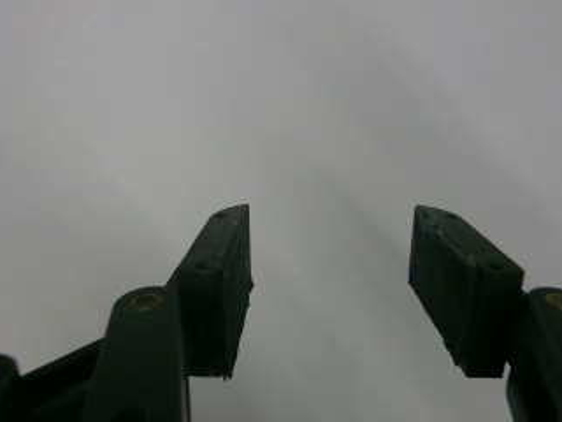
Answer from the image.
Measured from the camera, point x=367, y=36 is 20.2 cm away.
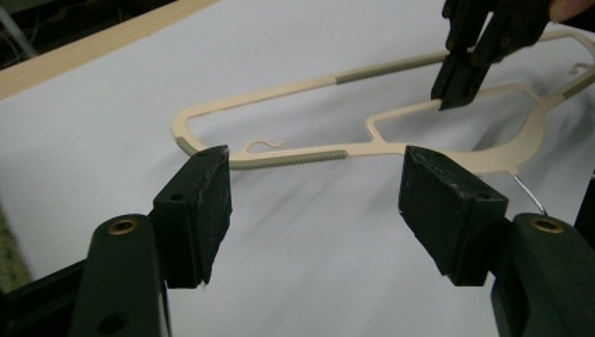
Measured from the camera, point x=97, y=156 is 27.8 cm away.
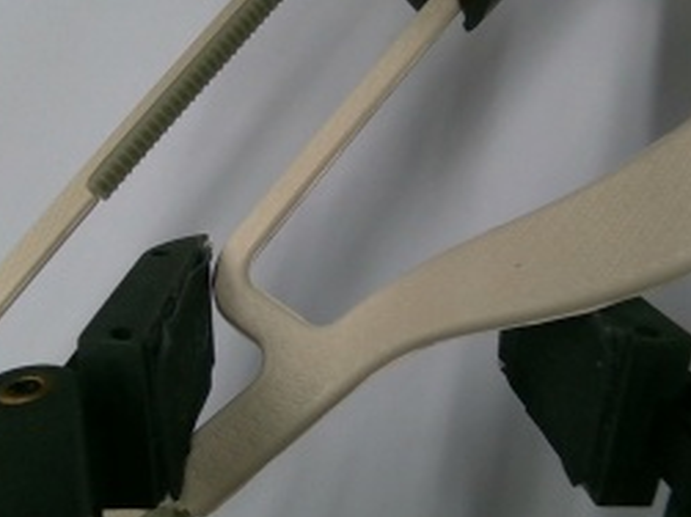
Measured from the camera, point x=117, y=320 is 7.8 cm away.
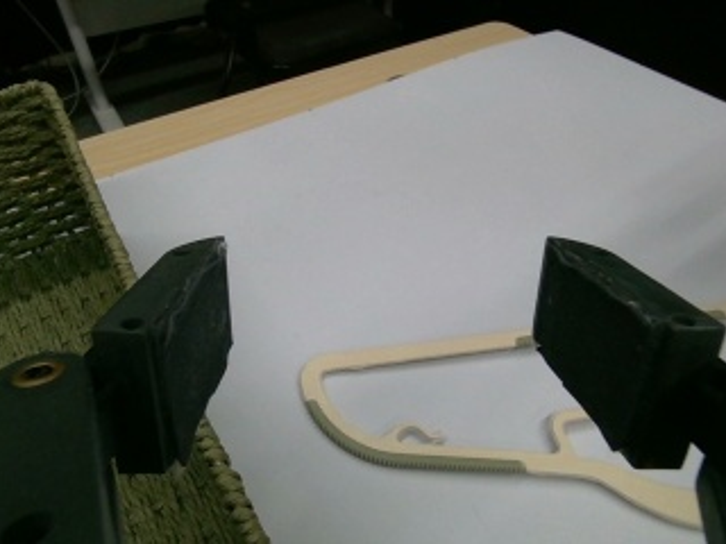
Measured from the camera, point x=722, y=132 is 50.1 cm away.
